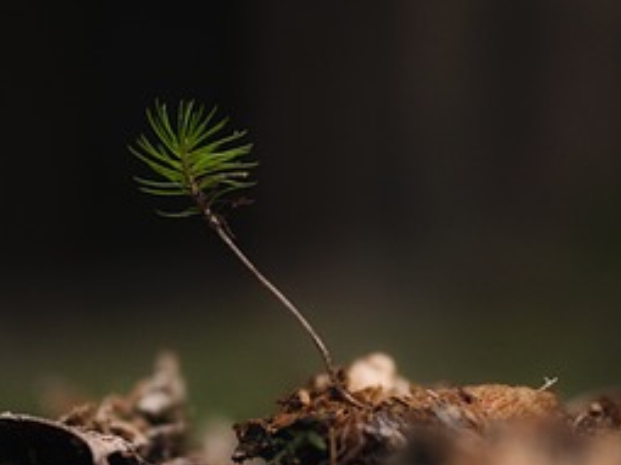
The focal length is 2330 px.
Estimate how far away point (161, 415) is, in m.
0.434
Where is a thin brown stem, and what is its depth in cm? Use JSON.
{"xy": [273, 290], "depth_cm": 36.5}
